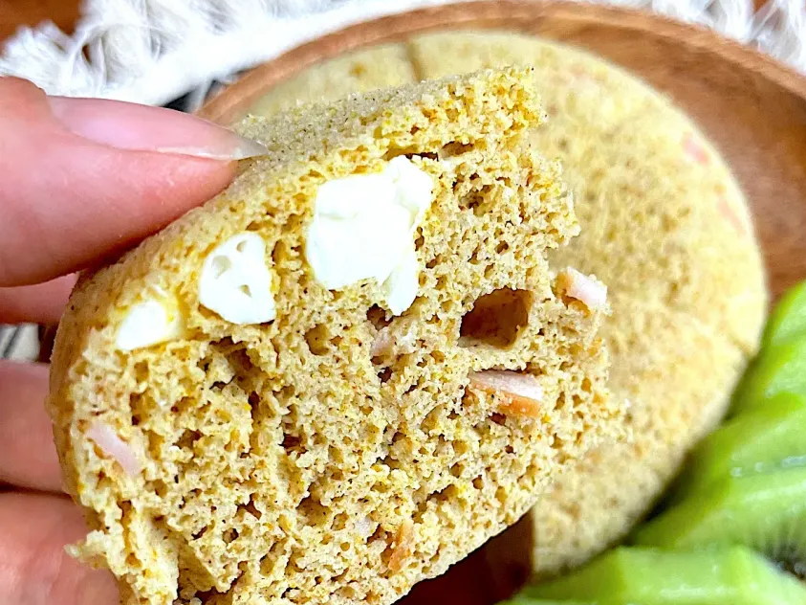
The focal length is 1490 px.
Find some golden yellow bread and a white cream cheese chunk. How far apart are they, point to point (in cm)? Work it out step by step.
Golden yellow bread: at (326, 383), depth: about 16.1 cm
White cream cheese chunk: at (371, 230), depth: about 15.4 cm
Gap across the image: about 1.6 cm
Depth gap = 16.1 - 15.4 = 0.7 cm
Straight-line distance = sqrt(gap across the image^2 + depth gap^2) = sqrt(1.6^2 + 0.7^2) = 1.7 cm
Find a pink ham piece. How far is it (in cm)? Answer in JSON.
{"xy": [510, 390], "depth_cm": 17.5}
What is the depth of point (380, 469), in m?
0.17
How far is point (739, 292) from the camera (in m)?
0.24
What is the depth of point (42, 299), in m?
0.23
